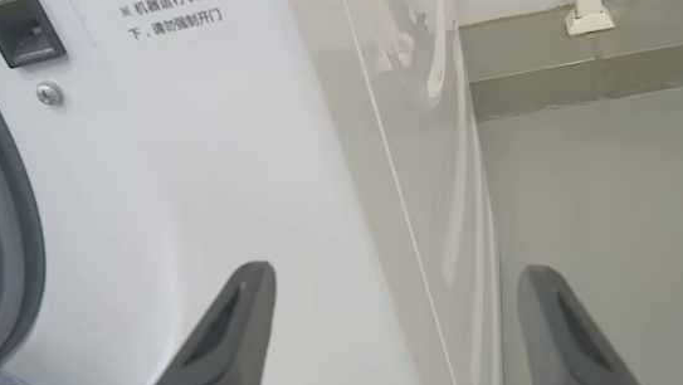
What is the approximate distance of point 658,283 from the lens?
53.6 centimetres

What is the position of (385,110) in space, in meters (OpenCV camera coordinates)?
(0.016, -0.028, 0.211)

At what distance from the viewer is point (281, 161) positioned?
0.557 feet

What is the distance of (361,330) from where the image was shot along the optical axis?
0.21 m

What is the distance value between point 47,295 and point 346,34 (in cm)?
16.8

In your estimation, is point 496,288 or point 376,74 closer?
point 376,74

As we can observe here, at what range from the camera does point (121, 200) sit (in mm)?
214

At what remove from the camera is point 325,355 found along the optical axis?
0.22 m

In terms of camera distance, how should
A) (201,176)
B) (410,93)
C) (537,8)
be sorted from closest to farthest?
(201,176) → (410,93) → (537,8)

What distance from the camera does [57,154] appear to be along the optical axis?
8.25 inches

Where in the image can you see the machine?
(279, 105)

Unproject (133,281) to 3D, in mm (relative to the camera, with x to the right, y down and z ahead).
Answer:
(-76, 33, 234)

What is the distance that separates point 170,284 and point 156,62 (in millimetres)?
87

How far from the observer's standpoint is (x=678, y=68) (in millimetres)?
707

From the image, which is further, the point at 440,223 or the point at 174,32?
the point at 440,223

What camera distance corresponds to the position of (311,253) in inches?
7.45

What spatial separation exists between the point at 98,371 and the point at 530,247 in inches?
17.89

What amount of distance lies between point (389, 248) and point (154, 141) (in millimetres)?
80
